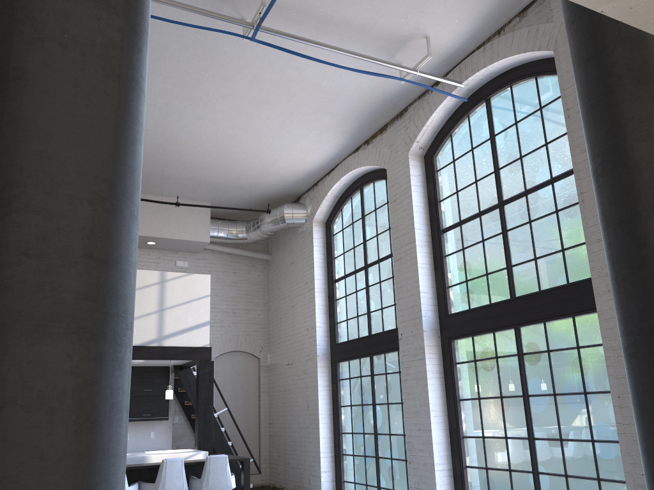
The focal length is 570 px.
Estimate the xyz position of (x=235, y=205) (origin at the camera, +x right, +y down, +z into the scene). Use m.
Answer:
(-1.81, -0.96, 11.26)

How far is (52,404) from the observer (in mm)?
1439

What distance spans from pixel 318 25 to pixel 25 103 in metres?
4.98

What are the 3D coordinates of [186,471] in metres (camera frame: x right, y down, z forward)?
(-1.81, 2.79, 7.26)

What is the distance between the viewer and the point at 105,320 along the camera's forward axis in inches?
62.9

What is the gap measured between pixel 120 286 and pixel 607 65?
3.05 m

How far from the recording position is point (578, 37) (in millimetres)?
3525

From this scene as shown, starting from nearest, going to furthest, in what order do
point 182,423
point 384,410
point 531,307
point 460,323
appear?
point 531,307 < point 460,323 < point 384,410 < point 182,423

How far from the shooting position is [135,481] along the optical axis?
697 centimetres

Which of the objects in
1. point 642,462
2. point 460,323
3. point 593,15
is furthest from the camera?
point 460,323

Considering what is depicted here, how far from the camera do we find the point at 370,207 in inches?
357

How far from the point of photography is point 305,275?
406 inches

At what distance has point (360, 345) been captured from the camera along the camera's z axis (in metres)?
8.86

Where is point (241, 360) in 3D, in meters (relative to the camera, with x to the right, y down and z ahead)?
(-1.73, 2.16, 11.43)

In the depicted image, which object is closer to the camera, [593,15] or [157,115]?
[593,15]

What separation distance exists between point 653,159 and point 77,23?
2.90m

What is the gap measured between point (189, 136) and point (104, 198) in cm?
706

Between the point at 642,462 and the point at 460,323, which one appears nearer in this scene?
the point at 642,462

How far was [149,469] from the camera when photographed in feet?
23.2

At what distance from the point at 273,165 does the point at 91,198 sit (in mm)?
7993

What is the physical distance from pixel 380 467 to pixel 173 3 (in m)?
6.53

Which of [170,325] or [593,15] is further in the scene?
[170,325]

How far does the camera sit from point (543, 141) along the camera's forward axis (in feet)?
19.6
